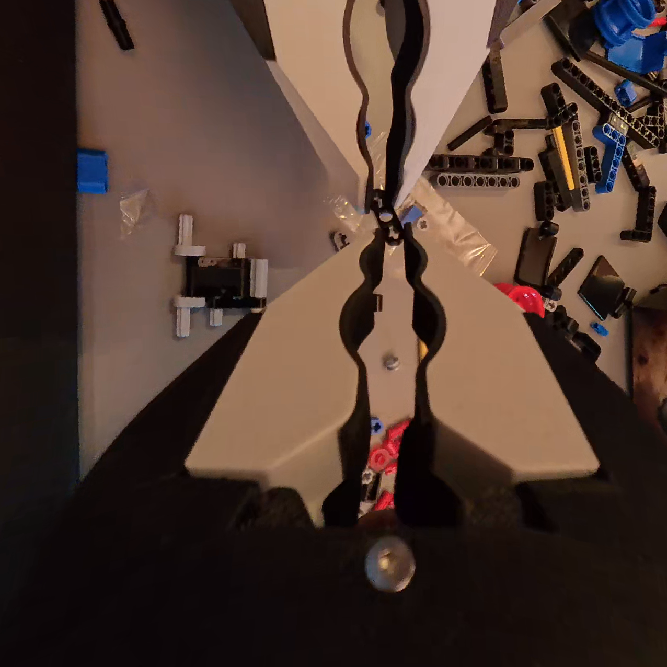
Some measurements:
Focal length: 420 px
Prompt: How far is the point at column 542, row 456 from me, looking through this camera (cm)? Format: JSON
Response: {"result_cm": 6}

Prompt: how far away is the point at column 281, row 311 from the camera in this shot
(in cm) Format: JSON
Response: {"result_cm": 10}

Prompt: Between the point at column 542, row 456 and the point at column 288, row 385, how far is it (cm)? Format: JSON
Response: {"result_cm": 4}

